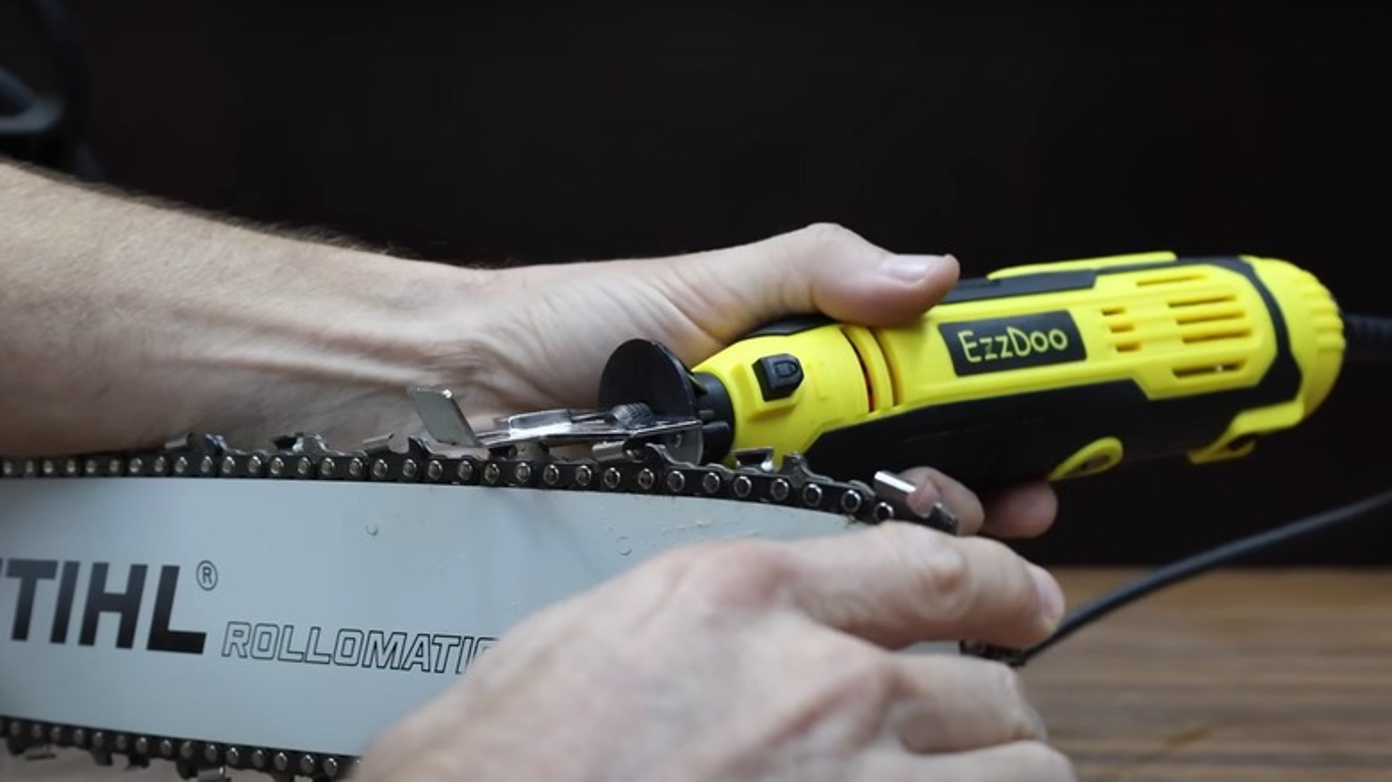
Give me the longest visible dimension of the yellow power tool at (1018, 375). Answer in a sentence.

I'd say 0.200 meters.

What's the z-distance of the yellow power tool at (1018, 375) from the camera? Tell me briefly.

About 0.601 meters from the camera.

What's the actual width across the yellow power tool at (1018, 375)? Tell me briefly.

0.057 meters or so.

